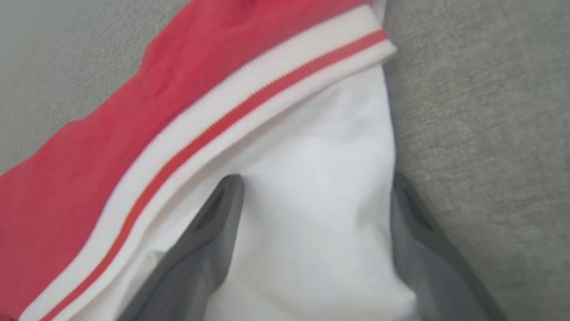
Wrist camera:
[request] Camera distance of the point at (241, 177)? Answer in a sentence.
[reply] Measured from the camera, the point at (241, 177) is 10.6 cm away.
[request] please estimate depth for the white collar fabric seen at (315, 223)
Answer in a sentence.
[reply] From the viewpoint of this photo, the white collar fabric seen at (315, 223) is 9.6 cm away.
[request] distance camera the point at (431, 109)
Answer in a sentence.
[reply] From where the picture was taken, the point at (431, 109) is about 9.5 cm away.
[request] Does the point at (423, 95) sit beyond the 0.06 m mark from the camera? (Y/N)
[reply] Y.
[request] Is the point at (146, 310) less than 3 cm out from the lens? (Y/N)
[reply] N.
